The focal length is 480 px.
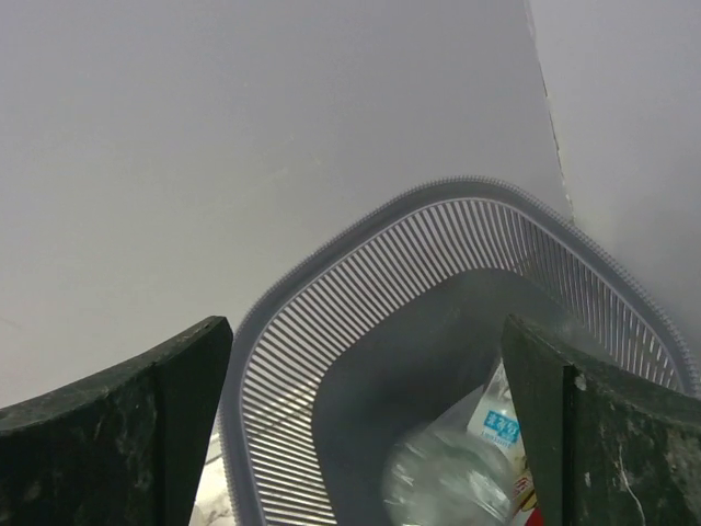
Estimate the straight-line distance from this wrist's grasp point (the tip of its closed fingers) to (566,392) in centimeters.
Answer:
6.9

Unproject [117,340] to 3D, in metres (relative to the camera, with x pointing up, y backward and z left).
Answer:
(-0.081, -0.512, 0.242)

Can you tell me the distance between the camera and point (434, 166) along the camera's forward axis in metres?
0.474

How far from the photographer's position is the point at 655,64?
27.7 cm

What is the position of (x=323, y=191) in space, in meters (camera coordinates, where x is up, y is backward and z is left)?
(0.069, -0.458, 0.025)

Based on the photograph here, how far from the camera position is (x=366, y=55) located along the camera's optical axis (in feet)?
1.265

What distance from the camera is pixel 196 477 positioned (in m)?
0.123

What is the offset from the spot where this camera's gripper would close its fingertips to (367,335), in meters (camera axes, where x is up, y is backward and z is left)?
(-0.044, -0.263, -0.011)

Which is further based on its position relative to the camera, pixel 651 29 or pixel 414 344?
pixel 414 344

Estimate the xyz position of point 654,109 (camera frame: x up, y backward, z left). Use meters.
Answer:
(0.103, -0.302, -0.203)

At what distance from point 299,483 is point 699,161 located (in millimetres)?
347

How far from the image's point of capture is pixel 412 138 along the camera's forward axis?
1.462 ft

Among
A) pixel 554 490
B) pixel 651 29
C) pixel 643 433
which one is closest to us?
pixel 643 433

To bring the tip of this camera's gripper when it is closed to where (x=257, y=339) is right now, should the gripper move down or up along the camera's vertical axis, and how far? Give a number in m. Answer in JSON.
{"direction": "down", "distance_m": 0.036}

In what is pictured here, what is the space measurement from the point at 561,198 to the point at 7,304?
579mm

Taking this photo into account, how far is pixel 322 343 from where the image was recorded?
39.1 centimetres

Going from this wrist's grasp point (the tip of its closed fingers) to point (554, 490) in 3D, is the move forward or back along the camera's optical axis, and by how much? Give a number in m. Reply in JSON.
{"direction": "back", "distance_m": 0.048}

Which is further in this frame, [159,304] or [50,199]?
[159,304]

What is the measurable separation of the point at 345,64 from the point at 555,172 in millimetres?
281

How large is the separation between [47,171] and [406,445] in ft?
1.253

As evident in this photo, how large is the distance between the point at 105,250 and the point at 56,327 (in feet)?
0.354

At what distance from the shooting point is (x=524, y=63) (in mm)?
422

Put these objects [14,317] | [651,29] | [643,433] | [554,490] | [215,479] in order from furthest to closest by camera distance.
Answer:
1. [215,479]
2. [14,317]
3. [651,29]
4. [554,490]
5. [643,433]

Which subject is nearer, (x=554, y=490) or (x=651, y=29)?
(x=554, y=490)

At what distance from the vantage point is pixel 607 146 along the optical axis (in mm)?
391

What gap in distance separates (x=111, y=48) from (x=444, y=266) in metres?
0.292

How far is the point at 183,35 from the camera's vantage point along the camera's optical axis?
13.74 inches
